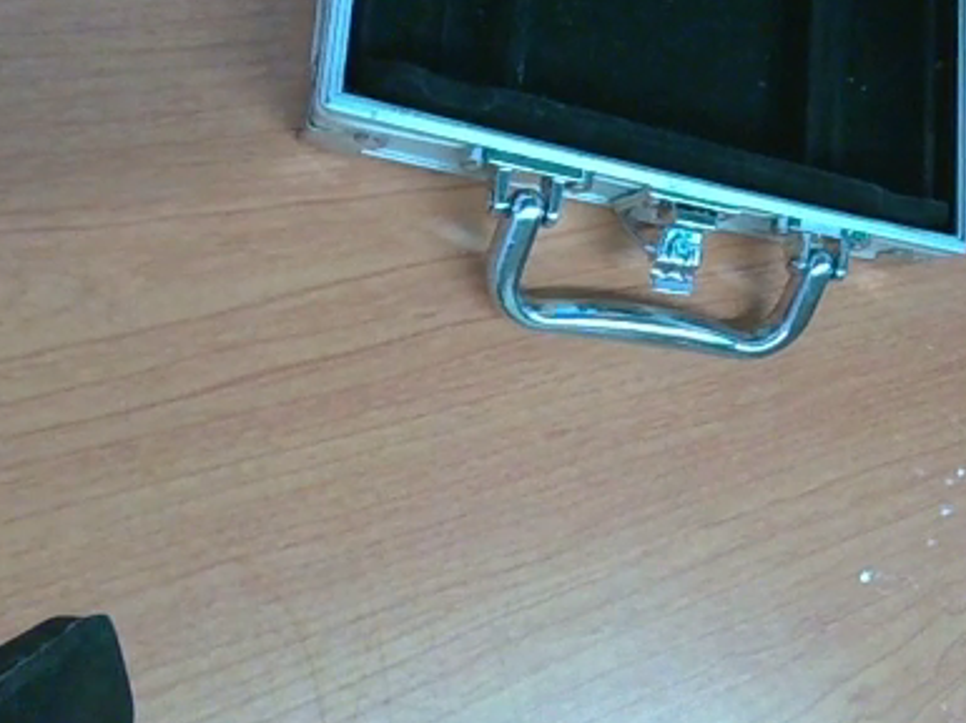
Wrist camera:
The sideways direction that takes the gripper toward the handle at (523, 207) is left.
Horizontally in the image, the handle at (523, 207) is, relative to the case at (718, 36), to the left.
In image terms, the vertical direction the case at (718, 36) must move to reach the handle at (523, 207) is down.
